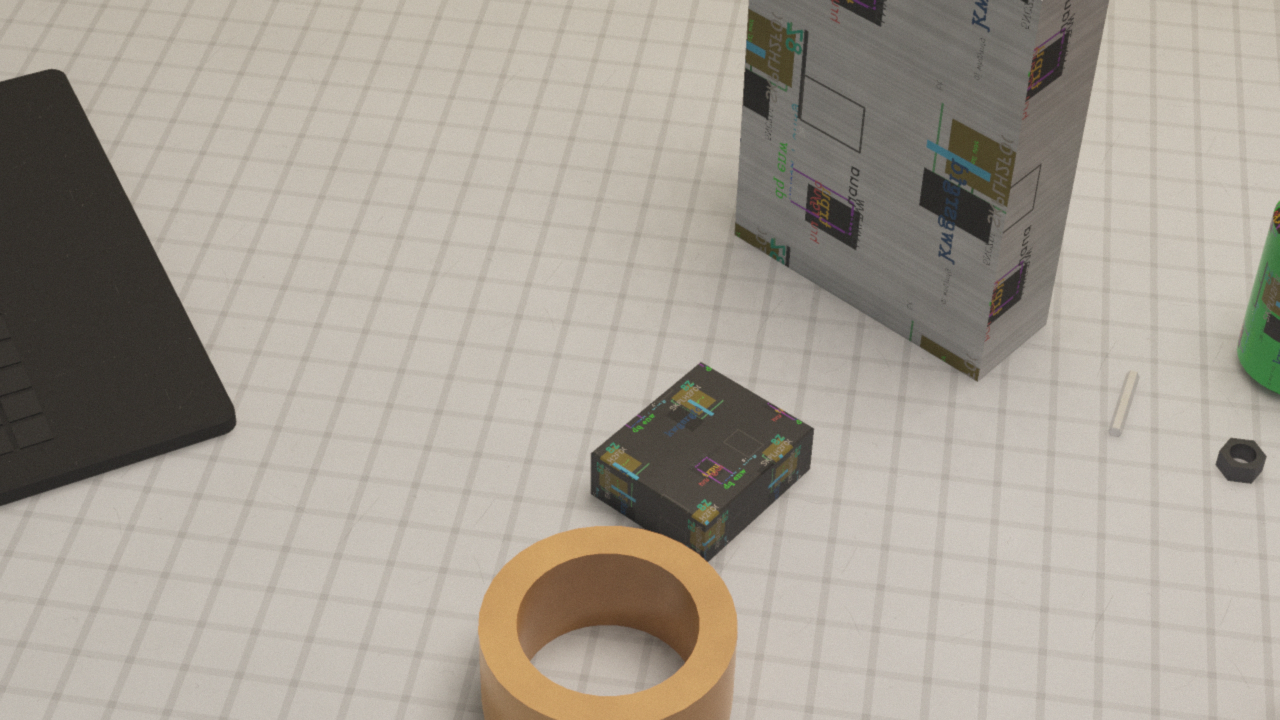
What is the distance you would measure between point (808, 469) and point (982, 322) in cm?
11.2

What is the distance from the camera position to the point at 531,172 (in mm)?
1218

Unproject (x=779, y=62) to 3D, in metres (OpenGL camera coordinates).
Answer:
(0.067, 0.144, -1.087)

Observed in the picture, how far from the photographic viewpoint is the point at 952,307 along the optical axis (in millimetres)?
1090

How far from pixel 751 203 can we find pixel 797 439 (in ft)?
0.558

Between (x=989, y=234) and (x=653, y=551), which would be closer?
(x=653, y=551)

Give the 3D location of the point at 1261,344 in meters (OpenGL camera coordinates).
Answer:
(0.301, 0.007, -1.089)

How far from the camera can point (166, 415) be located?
1.064 meters

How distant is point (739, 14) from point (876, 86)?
0.294 meters

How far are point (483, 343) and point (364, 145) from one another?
0.565 ft

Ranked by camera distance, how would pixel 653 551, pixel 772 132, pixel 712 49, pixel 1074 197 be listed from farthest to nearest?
pixel 712 49
pixel 1074 197
pixel 772 132
pixel 653 551

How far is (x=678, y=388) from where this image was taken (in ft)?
3.474

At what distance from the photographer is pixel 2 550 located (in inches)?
40.08

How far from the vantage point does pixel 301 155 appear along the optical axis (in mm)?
1225

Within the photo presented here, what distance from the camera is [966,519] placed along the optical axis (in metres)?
1.041

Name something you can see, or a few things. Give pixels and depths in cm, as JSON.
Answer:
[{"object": "nut", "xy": [1244, 453], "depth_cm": 106.9}]

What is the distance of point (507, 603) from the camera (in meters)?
0.938

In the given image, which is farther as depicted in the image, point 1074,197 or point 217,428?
point 1074,197
